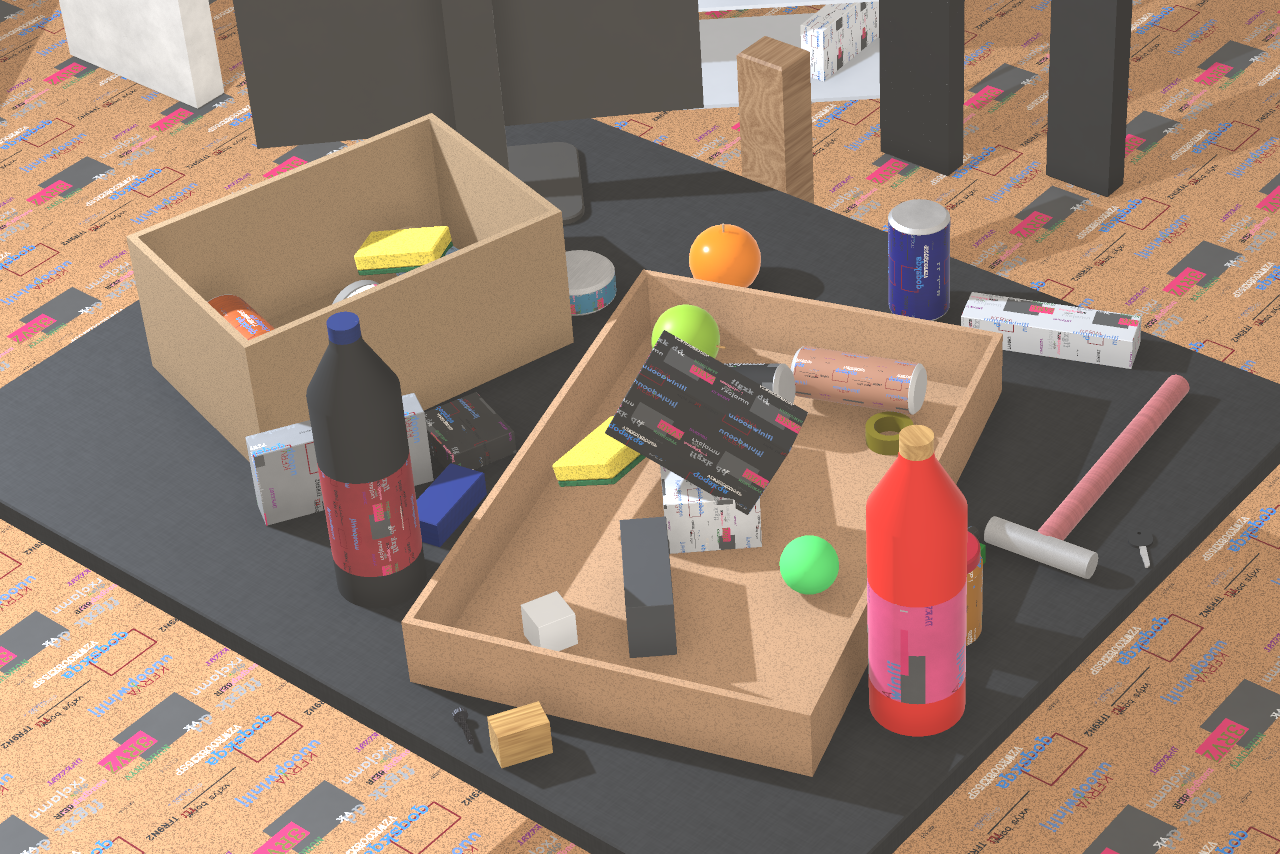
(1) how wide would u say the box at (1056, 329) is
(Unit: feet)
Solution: 0.2
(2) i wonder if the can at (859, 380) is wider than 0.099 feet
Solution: yes
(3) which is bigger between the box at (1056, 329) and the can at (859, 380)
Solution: box
